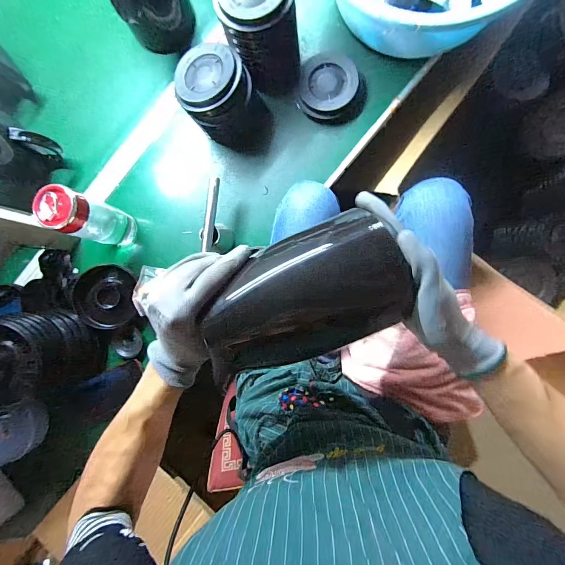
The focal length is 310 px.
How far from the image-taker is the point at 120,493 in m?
0.32

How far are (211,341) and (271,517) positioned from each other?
0.510 feet

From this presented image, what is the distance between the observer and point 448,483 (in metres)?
0.28

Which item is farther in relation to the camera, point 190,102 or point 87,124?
point 87,124

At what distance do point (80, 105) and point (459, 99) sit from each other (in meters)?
0.80

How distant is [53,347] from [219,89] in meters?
0.51

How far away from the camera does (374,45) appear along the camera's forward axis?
0.53m

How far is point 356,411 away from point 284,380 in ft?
0.37

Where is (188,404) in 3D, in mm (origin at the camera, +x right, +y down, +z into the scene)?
(-214, 278, 705)

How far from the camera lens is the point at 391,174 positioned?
2.054 ft

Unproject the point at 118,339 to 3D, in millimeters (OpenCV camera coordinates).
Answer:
(-307, 106, 582)

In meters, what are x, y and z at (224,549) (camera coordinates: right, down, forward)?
(-0.045, 0.205, 0.237)

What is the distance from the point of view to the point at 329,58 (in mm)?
561

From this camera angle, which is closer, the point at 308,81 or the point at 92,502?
the point at 92,502

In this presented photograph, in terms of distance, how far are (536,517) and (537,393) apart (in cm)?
9.8

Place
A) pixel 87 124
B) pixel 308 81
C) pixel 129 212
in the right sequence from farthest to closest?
1. pixel 87 124
2. pixel 129 212
3. pixel 308 81

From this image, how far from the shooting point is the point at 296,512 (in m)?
0.26

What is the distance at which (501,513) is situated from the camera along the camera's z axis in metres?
0.26

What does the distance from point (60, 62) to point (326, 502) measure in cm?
94.1

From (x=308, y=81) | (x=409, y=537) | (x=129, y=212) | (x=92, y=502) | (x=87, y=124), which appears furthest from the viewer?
(x=87, y=124)

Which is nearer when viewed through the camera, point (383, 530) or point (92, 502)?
point (383, 530)

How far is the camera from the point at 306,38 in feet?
1.95

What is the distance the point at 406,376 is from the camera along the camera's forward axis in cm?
47.1
